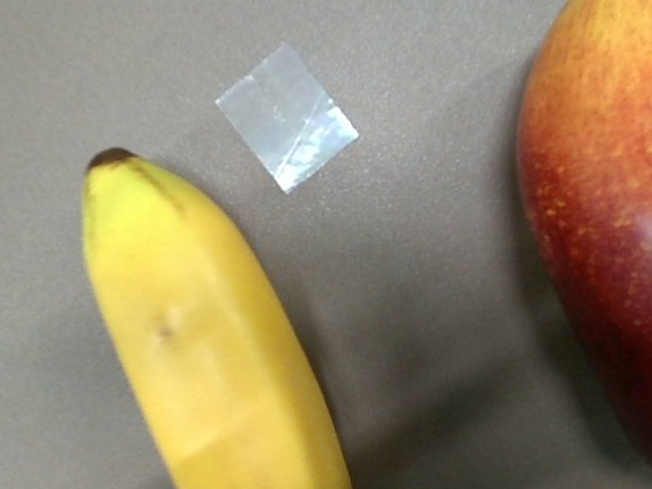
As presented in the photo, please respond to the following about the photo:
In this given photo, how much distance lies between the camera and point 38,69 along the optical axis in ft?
0.524

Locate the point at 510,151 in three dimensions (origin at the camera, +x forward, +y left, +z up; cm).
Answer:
(15.5, -4.6, 2.3)

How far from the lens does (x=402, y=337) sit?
0.158 meters

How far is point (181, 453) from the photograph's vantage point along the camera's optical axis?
0.124 metres

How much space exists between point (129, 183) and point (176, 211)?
0.012 m

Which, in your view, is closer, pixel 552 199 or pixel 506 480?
pixel 552 199

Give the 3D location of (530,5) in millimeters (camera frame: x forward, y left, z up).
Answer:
(155, -50, 58)

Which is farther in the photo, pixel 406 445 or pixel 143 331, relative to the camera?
pixel 406 445

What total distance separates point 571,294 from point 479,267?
31 millimetres

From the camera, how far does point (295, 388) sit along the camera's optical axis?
130 millimetres

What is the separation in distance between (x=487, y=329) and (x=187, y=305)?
7.7 cm

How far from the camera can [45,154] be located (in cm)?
16.0

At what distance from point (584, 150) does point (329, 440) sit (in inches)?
3.14

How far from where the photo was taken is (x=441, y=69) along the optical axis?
0.156 meters

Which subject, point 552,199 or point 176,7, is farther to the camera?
point 176,7

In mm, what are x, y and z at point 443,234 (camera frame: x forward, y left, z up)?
(156, -30, 2)

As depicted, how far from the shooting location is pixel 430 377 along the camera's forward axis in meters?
0.157

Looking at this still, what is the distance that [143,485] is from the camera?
0.160m

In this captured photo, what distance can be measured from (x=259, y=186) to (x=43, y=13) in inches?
2.73

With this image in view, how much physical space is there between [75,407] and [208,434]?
2.29 inches

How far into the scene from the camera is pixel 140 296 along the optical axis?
0.413 feet
